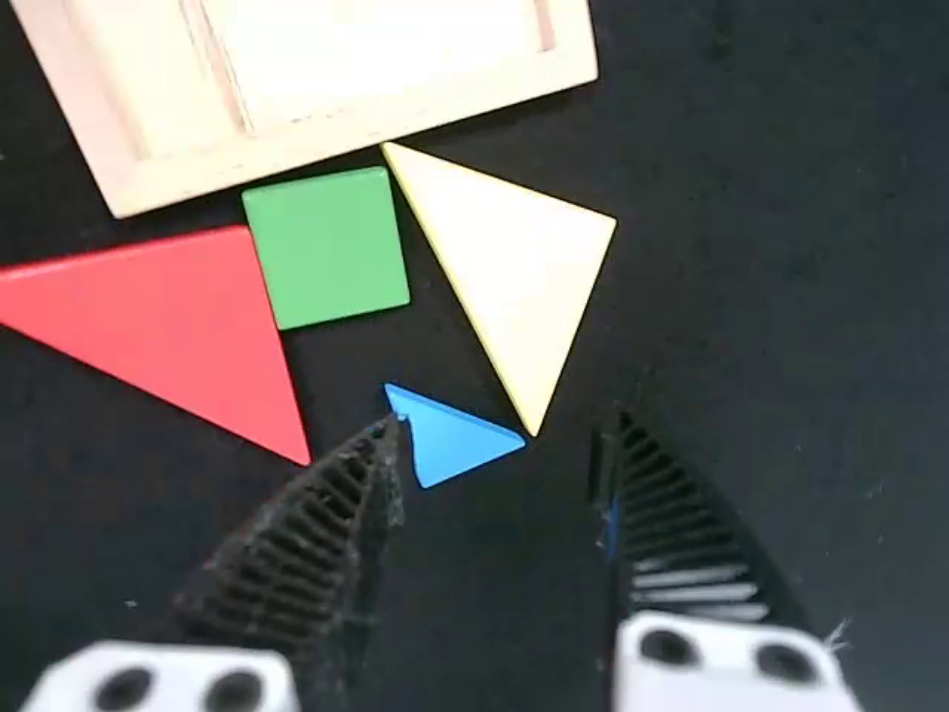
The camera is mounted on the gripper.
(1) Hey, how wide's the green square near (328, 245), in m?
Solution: 0.035 m.
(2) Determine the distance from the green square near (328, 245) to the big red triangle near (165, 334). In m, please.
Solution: 0.045 m.
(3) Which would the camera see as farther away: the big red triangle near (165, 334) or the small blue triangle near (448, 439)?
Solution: The small blue triangle.
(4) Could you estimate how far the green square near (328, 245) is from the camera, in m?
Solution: 0.170 m.
